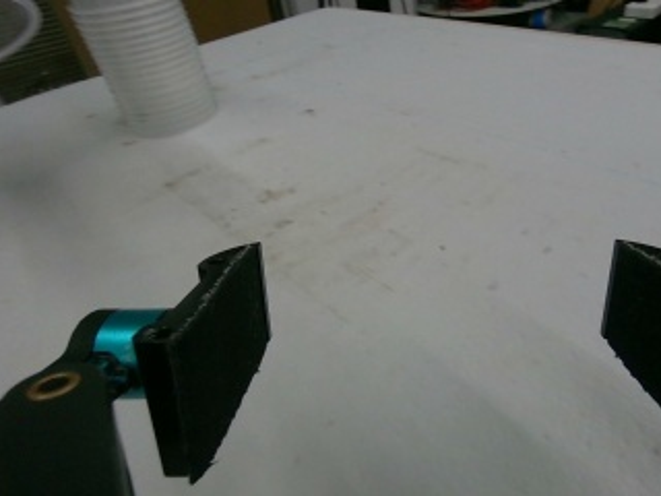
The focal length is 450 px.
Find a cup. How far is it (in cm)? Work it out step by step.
Pixel: (158, 63)
Endpoints: (104, 78), (193, 33)
Size in the image = √((193 - 104)² + (78 - 33)²) = 100 px
Actual size ≈ 7.0 cm
Distance = focal length · actual size / size in the image = 450 · 7.0 / 100 = 31.5 cm
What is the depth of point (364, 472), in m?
0.129
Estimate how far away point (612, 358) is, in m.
0.147
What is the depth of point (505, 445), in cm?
13.0
